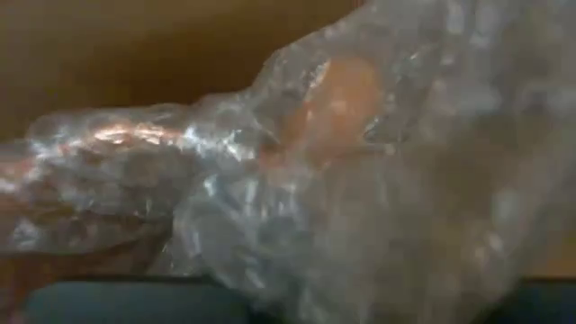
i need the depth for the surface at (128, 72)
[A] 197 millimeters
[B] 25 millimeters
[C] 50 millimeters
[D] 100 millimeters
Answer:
[A] 197 millimeters
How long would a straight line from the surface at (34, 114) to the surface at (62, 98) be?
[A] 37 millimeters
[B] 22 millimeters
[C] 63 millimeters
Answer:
[B] 22 millimeters
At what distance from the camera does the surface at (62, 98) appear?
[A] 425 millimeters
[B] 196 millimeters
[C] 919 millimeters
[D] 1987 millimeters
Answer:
[B] 196 millimeters
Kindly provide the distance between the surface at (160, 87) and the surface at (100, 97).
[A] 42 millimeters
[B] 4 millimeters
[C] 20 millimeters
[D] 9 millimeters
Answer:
[A] 42 millimeters
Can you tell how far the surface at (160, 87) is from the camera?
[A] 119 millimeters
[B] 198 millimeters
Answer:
[B] 198 millimeters
